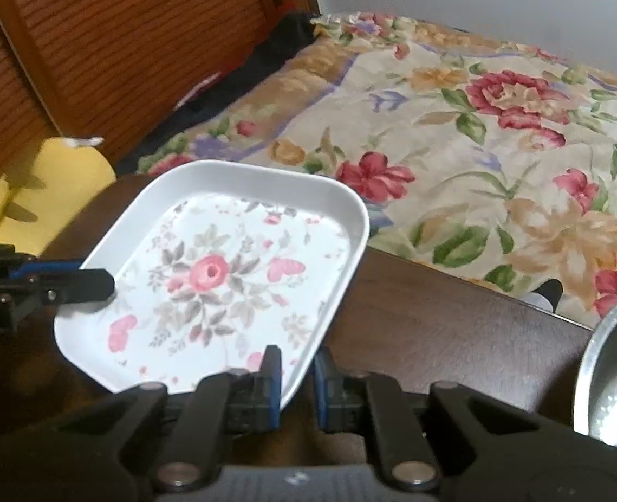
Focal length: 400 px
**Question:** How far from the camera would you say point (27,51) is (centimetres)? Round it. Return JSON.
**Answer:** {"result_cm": 53}

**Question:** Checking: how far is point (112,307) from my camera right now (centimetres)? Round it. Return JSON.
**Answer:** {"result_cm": 19}

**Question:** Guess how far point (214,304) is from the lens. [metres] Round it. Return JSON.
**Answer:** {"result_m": 0.18}

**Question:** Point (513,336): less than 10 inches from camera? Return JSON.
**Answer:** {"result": true}

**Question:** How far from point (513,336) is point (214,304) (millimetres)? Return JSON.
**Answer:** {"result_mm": 152}

